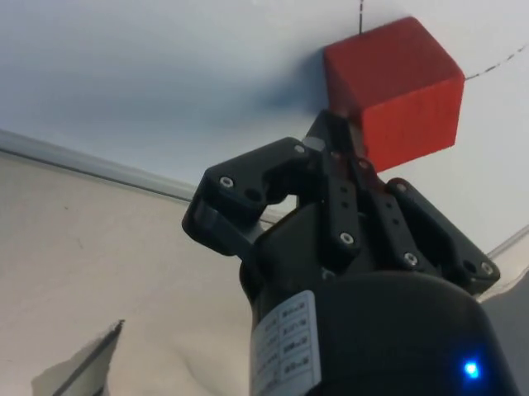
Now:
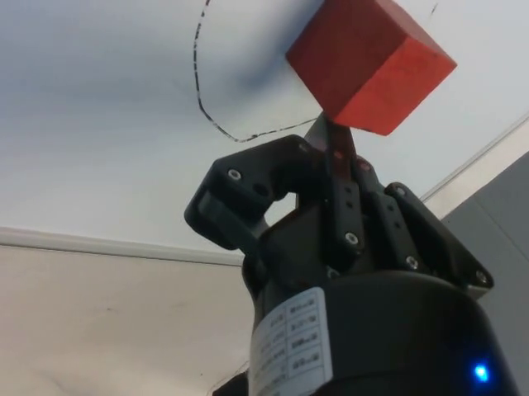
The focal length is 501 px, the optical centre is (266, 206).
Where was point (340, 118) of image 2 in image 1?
moved
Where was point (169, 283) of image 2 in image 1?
hidden
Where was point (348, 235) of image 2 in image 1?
moved
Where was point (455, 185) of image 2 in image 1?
out of view
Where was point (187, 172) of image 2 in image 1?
hidden
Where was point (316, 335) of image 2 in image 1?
moved
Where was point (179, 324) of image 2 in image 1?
hidden
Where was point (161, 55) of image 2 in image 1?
out of view
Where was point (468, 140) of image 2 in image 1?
out of view
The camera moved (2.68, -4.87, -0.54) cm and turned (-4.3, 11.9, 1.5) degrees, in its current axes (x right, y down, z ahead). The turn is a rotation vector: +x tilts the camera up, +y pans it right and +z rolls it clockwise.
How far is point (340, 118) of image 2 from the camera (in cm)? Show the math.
Same point in image 1: it moved, so can't triangulate
Depth ~ 23.5 cm
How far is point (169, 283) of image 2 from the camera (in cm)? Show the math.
Same point in image 1: hidden, so can't triangulate
Depth ~ 44.4 cm
